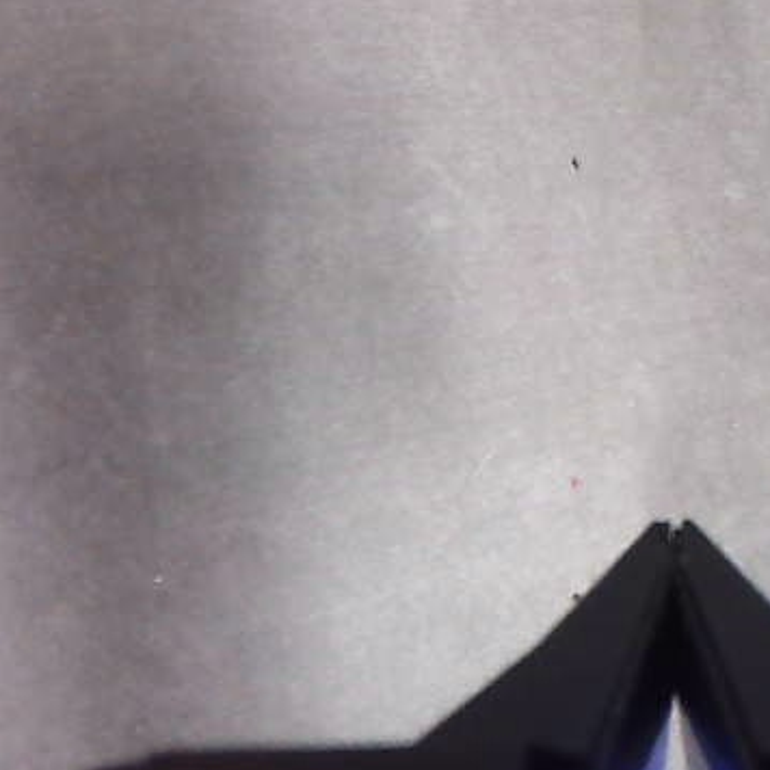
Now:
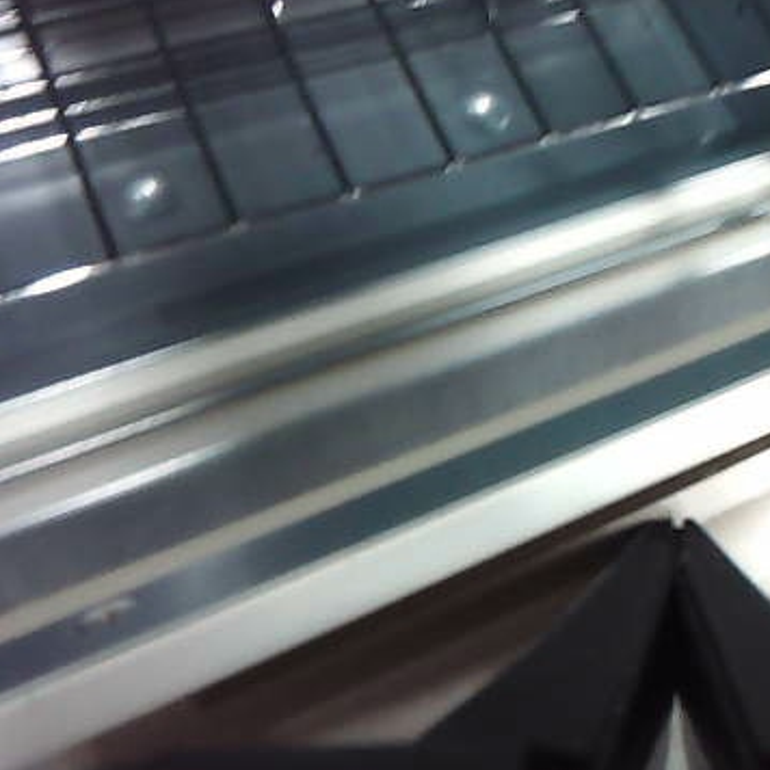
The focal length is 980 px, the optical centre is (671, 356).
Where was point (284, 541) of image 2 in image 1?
out of view
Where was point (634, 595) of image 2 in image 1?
on the gripper
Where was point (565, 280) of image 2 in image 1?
out of view
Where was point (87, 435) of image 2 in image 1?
out of view
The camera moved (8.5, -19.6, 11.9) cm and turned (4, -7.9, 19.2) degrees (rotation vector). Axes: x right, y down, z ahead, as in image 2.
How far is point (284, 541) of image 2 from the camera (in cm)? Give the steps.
Match in image 1: out of view, so can't triangulate
Depth by eye ≈ 11.2 cm
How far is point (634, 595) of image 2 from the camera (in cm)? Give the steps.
Match in image 1: it moves with the camera, so can't triangulate
Depth by eye ≈ 10.7 cm
